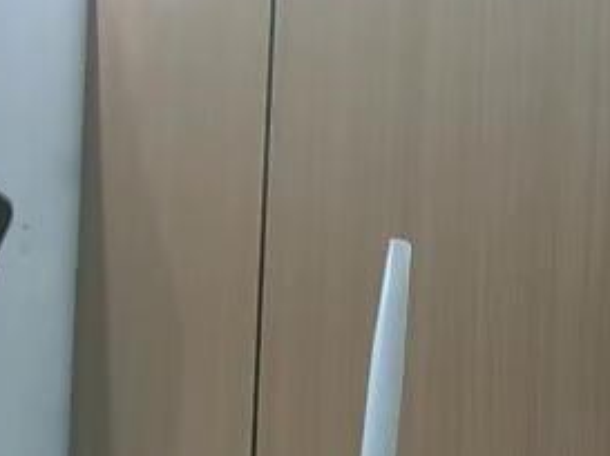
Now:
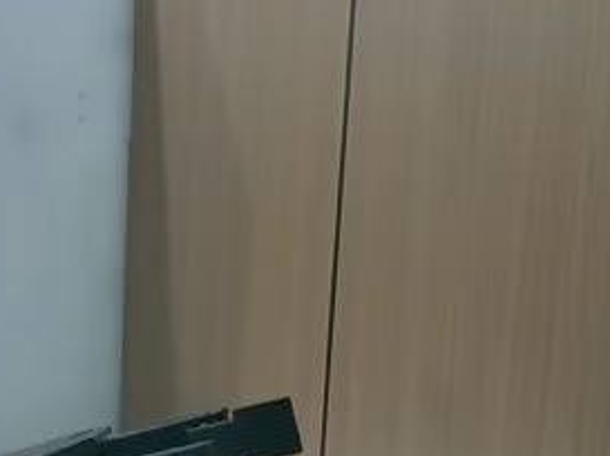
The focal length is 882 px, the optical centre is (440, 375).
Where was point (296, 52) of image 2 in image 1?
[218, 168]
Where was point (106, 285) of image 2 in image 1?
[51, 415]
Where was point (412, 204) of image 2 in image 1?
[325, 312]
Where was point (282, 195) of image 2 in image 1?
[208, 312]
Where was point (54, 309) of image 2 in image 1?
out of view
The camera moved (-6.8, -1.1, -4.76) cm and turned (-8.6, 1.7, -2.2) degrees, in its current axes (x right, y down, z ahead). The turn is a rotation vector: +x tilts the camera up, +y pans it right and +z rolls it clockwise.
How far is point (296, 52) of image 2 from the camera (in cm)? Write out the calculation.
Match in image 1: (218, 168)
Lens distortion: small
Without the rotation = (218, 168) rotated by (8.6, -1.7, 2.2) degrees = (189, 10)
Disparity in x = 189 - 296 = -107 px
Pixels from centre = 189 - 440 = -251 px
Depth = (focal length · move right - pixels from centre · move ahead) / disparity = (882 · (-6.8) - (-251) · (-4.76)) / (-107) = (-5997.6 - 1194.76) / (-107) = -7192.36 / (-107) = 67.2 cm
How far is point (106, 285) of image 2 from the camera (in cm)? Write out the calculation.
Match in image 1: (51, 415)
Lens distortion: small
Without the rotation = (51, 415) rotated by (8.6, -1.7, 2.2) degrees = (18, 266)
Disparity in x = 18 - 106 = -88 px
Pixels from centre = 18 - 440 = -422 px
Depth = (focal length · move right - pixels from centre · move ahead) / disparity = (882 · (-6.8) - (-422) · (-4.76)) / (-88) = (-5997.6 - 2008.72) / (-88) = -8006.32 / (-88) = 91.0 cm
